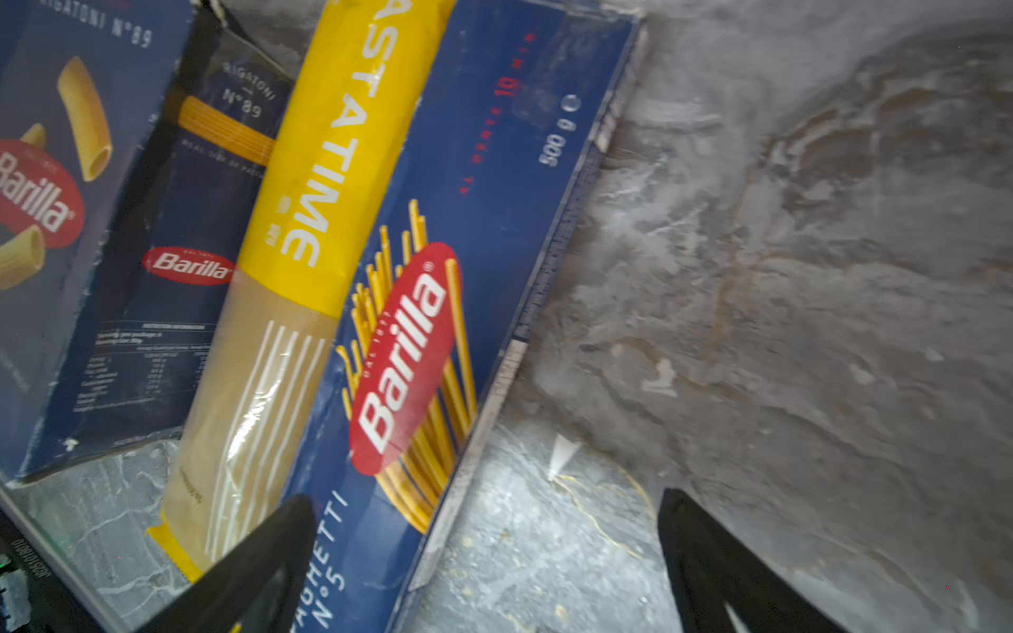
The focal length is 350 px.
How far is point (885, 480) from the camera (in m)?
0.114
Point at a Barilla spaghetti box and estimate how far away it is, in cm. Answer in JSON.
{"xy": [529, 84], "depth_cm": 11.8}
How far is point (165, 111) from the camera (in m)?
0.135
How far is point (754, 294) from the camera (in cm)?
12.7
